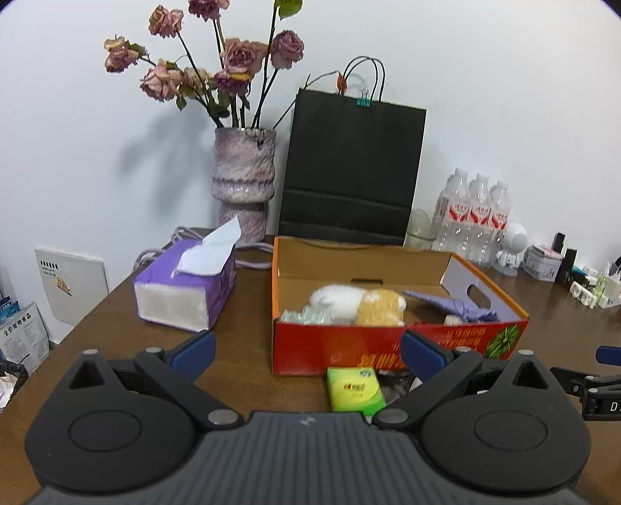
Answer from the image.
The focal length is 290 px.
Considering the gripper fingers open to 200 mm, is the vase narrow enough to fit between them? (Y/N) Y
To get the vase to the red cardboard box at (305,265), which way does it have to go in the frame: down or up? down
